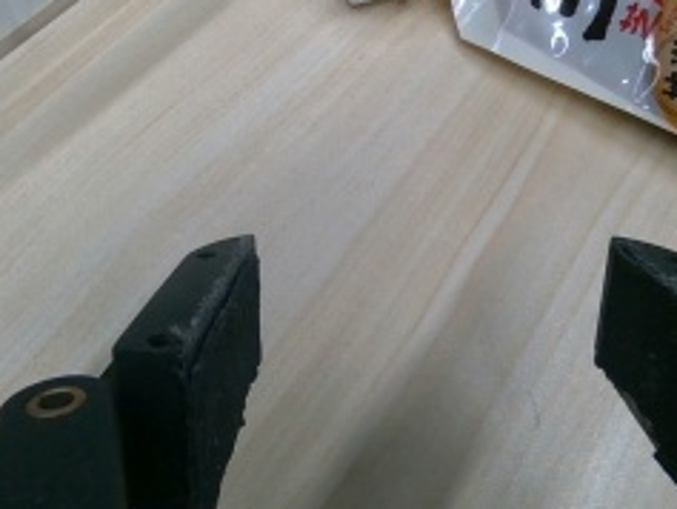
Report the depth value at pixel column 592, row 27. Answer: Its depth is about 16.1 centimeters.
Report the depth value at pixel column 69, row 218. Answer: Its depth is about 14.5 centimeters.
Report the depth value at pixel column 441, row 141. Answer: Its depth is about 15.9 centimeters.
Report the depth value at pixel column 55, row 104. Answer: Its depth is about 15.6 centimeters.
